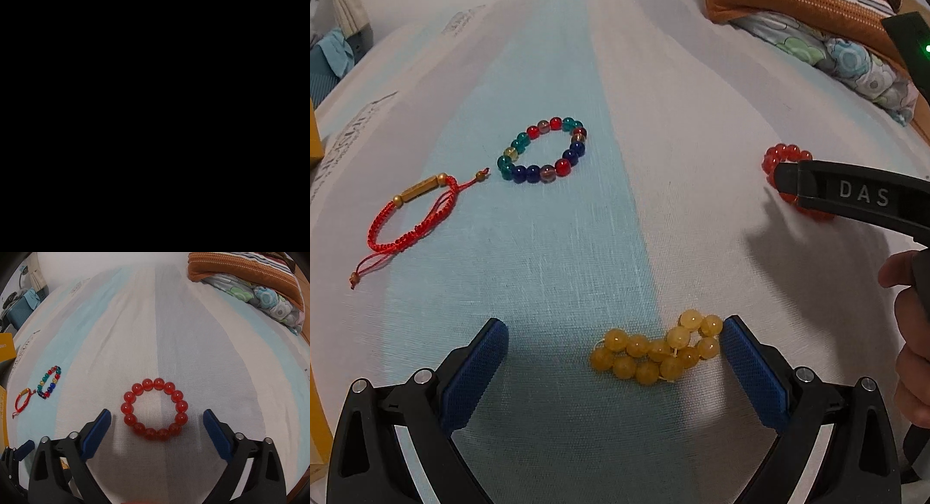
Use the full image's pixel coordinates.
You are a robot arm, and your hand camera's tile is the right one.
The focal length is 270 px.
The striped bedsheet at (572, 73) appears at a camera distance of 236 millimeters.
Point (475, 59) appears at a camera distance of 282 millimeters.
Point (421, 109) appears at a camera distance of 208 millimeters.
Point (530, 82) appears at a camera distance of 224 millimeters.
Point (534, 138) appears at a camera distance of 173 millimeters.
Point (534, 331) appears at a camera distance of 111 millimeters.
